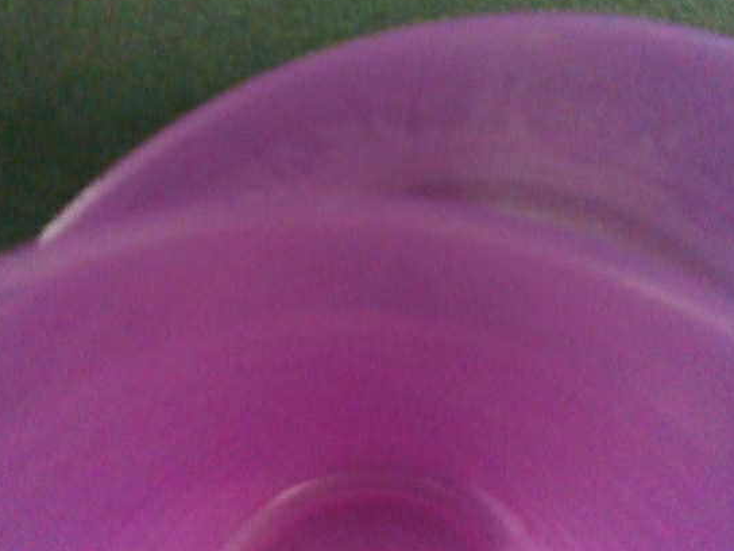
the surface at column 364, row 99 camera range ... 8.1cm
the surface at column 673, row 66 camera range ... 7.7cm
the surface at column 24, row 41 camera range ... 12.0cm
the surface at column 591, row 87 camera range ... 8.3cm
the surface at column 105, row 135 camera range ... 12.0cm
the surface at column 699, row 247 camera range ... 10.6cm
